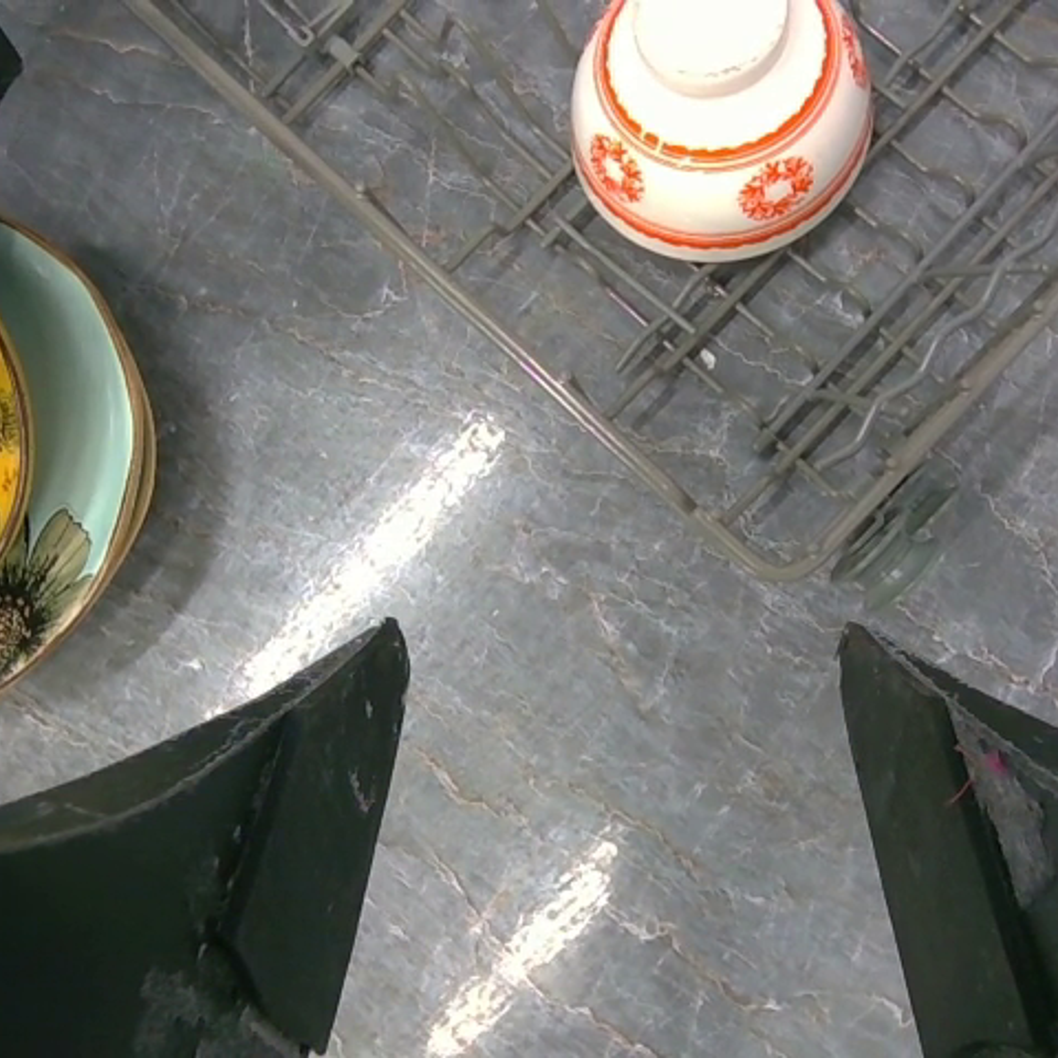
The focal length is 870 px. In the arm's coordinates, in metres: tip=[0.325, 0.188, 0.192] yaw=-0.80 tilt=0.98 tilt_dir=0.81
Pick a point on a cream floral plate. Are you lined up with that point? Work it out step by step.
Cream floral plate: at (95, 441)
Going straight down, the gripper lands at: (657, 640)
Offset right in the image ≈ -0.208 m
Offset up in the image ≈ 0.075 m
Image right, in the arm's axes = (cos(yaw), sin(yaw)) = (cos(-0.80), sin(-0.80)) = (0.697, -0.717)
Image up, in the arm's axes = (-sin(yaw), cos(yaw)) = (0.717, 0.697)
Move = offset right × image right + offset up × image up = -0.208 × (0.697, -0.717) + 0.075 × (0.717, 0.697) = (-0.091, 0.201) m
Goal = tip + move = (0.325, 0.188) + (-0.091, 0.201) = (0.234, 0.389) m
Length of the move = √((-0.091)² + 0.201²) = 0.221 m
Lined up (within 0.02 m)? 0.221 ≥ 0.02, so no
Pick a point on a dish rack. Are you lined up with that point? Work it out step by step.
Dish rack: at (781, 391)
Going straight down, the gripper lands at: (657, 640)
Offset right in the image ≈ 0.048 m
Offset up in the image ≈ 0.094 m
Image right, in the arm's axes = (cos(yaw), sin(yaw)) = (cos(-0.80), sin(-0.80)) = (0.697, -0.717)
Image up, in the arm's axes = (-sin(yaw), cos(yaw)) = (0.717, 0.697)
Move = offset right × image right + offset up × image up = 0.048 × (0.697, -0.717) + 0.094 × (0.717, 0.697) = (0.101, 0.031) m
Goal = tip + move = (0.325, 0.188) + (0.101, 0.031) = (0.426, 0.219) m
Length of the move = √(0.101² + 0.031²) = 0.106 m
Lined up (within 0.02 m)? 0.106 ≥ 0.02, so no
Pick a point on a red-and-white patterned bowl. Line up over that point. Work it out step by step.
Red-and-white patterned bowl: at (721, 111)
Going straight down, the gripper lands at: (657, 640)
Offset right in the image ≈ 0.025 m
Offset up in the image ≈ 0.169 m
Image right, in the arm's axes = (cos(yaw), sin(yaw)) = (cos(-0.80), sin(-0.80)) = (0.697, -0.717)
Image up, in the arm's axes = (-sin(yaw), cos(yaw)) = (0.717, 0.697)
Move = offset right × image right + offset up × image up = 0.025 × (0.697, -0.717) + 0.169 × (0.717, 0.697) = (0.139, 0.100) m
Goal = tip + move = (0.325, 0.188) + (0.139, 0.100) = (0.464, 0.288) m
Length of the move = √(0.139² + 0.100²) = 0.171 m
Already lined up (within 0.02 m)? 0.171 ≥ 0.02, so no
